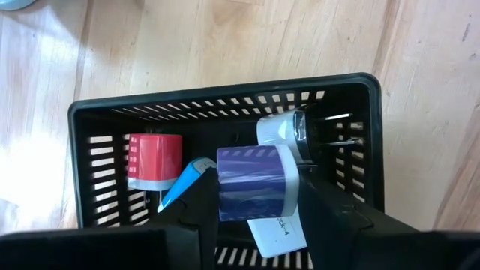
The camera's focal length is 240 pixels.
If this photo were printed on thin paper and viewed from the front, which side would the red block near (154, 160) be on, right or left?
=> left
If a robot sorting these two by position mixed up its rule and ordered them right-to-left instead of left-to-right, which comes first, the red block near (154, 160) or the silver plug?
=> the silver plug
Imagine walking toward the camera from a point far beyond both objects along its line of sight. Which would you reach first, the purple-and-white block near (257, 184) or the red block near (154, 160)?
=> the red block
